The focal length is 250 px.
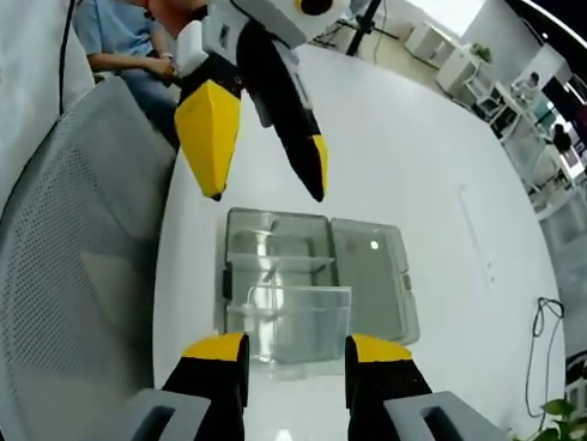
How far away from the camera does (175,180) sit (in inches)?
12.12

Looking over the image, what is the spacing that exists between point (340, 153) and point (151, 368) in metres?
0.418

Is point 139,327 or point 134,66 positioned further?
point 134,66

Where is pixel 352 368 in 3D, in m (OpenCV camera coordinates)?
(0.022, 0.055, 0.081)

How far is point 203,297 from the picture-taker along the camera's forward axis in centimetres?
25.4

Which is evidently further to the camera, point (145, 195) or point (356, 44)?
point (356, 44)

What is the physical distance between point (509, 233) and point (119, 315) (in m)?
0.836

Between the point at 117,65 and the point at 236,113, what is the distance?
0.919 metres

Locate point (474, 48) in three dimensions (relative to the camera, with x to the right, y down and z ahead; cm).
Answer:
(282.3, -272.1, 250.1)

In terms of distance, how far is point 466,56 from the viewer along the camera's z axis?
7.729ft

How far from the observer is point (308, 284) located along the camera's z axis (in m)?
0.294

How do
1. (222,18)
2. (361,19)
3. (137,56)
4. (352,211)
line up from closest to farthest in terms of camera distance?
(222,18)
(352,211)
(137,56)
(361,19)

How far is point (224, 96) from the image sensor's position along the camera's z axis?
9.6 centimetres

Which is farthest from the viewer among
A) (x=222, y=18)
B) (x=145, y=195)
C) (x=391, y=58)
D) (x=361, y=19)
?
(x=391, y=58)

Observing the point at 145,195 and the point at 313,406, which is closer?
the point at 313,406

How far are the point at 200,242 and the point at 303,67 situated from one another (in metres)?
0.495

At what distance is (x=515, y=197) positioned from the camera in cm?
63.4

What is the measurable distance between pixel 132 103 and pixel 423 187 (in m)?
0.500

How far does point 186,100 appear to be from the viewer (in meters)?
0.093

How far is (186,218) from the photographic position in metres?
0.290

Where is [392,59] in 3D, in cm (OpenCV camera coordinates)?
(138.9, -229.9, 287.7)

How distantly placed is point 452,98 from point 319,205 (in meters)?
3.768

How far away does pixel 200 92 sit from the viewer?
0.090 meters
